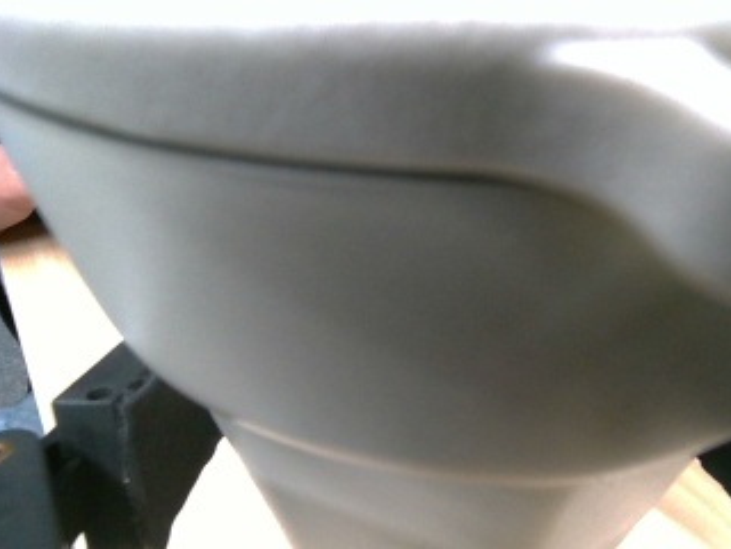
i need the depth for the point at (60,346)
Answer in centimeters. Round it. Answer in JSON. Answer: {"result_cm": 33}
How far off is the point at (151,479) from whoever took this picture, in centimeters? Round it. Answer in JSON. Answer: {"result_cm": 7}
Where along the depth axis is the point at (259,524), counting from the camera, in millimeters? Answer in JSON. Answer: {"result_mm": 235}
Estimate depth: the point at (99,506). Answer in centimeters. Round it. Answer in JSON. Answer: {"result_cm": 7}
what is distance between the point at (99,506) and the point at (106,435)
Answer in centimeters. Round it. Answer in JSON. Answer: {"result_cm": 1}
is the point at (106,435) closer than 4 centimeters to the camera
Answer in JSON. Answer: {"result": false}
